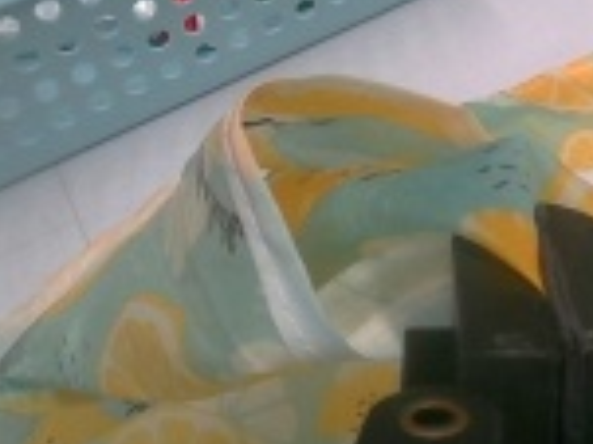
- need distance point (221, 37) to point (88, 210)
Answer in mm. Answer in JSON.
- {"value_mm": 85}
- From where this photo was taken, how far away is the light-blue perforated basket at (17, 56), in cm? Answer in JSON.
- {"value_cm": 31.7}
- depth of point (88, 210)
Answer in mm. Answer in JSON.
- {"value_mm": 348}
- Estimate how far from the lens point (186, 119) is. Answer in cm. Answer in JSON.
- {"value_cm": 36.5}
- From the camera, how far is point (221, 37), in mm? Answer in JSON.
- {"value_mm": 349}
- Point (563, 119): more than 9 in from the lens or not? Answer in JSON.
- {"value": true}
